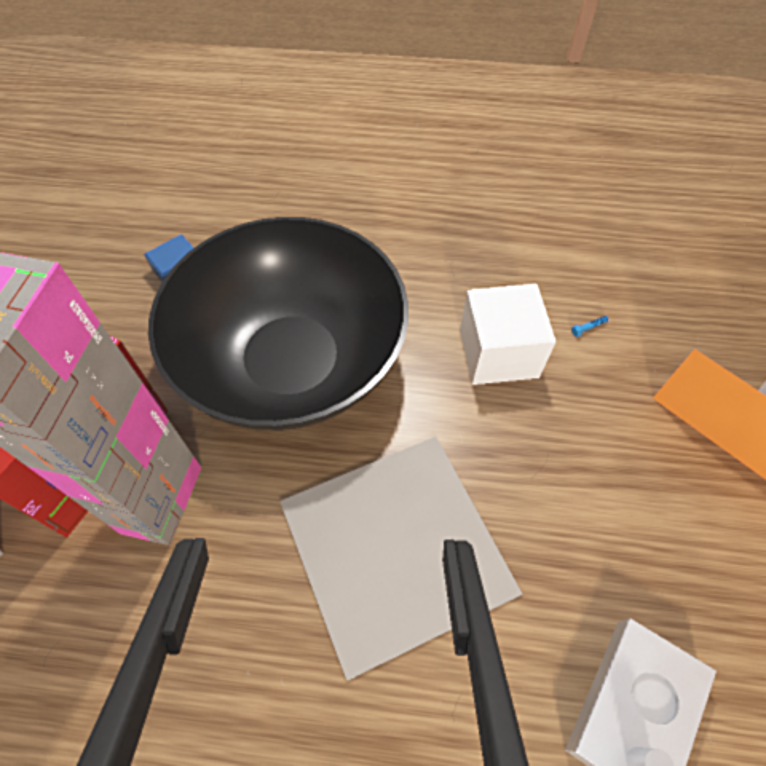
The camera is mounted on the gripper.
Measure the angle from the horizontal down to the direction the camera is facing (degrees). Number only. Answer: 60
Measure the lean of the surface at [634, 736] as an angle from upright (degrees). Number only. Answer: 90
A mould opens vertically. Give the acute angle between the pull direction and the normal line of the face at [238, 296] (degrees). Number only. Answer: 44
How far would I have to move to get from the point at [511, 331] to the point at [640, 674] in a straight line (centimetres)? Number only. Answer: 20
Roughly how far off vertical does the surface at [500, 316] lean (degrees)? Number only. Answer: 90
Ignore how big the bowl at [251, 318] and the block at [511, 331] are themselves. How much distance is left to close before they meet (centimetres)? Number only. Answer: 4
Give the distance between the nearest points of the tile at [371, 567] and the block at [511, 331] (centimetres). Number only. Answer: 5
